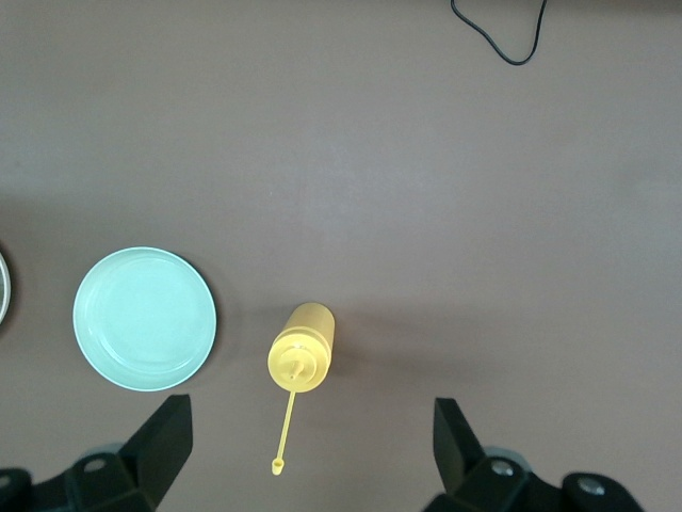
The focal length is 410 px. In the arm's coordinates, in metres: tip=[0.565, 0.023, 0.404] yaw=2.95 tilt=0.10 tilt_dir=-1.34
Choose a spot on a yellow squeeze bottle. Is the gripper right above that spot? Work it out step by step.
Yellow squeeze bottle: at (299, 357)
Where the gripper would land: (345, 293)
Gap right in the image ≈ -0.040 m
Gap up in the image ≈ -0.042 m
Image right, in the arm's axes = (cos(yaw), sin(yaw)) = (cos(2.95), sin(2.95)) = (-0.982, 0.190)
Image up, in the arm's axes = (-sin(yaw), cos(yaw)) = (-0.190, -0.982)
Move = gap right × image right + gap up × image up = -0.040 × (-0.982, 0.190) + (-0.042) × (-0.190, -0.982) = (0.047, 0.034) m
Target = tip + move = (0.565, 0.023) + (0.047, 0.034) = (0.612, 0.057) m
Distance to move = √(0.047² + 0.034²) = 0.058 m
Lined up (within 0.02 m)? 0.058 ≥ 0.02, so no
